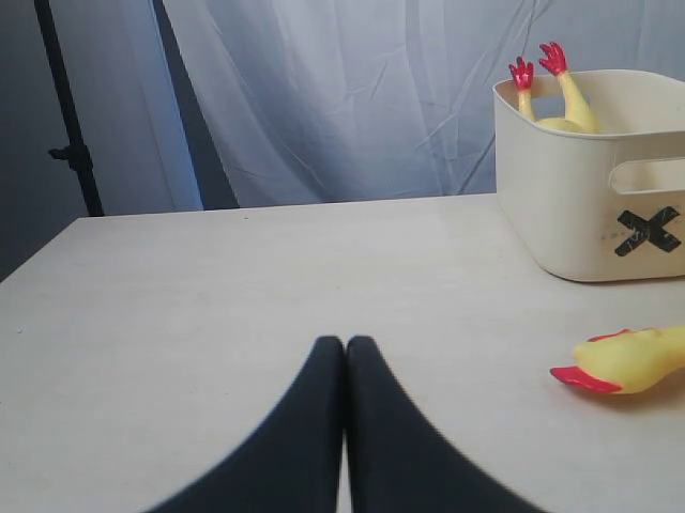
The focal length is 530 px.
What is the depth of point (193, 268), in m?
0.601
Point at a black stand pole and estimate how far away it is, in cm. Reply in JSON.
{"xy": [77, 154], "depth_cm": 80.8}
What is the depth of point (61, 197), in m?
0.992
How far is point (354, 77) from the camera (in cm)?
81.8
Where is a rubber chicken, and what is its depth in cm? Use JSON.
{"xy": [624, 362], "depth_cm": 35.9}
